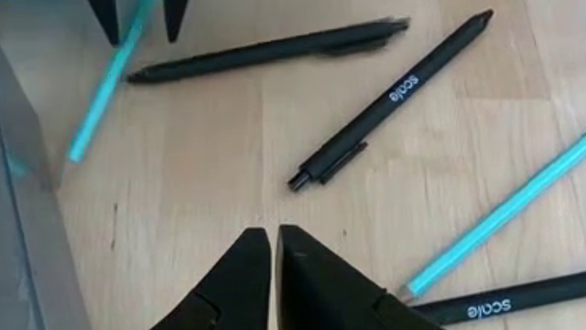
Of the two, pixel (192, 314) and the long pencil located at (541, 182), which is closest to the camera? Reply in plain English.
Pixel (192, 314) is closer to the camera.

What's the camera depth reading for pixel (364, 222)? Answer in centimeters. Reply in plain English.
Somewhere near 23.7 cm.

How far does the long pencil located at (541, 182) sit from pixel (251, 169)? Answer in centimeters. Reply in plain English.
Just about 12.9 cm.

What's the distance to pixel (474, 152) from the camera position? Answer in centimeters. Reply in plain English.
25.6 cm or so.

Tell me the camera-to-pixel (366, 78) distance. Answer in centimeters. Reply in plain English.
That's 26.9 cm.

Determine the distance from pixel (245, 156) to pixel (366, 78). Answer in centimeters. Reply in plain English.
Around 7.5 cm, point to point.

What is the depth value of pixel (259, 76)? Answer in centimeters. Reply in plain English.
Somewhere near 26.4 cm.

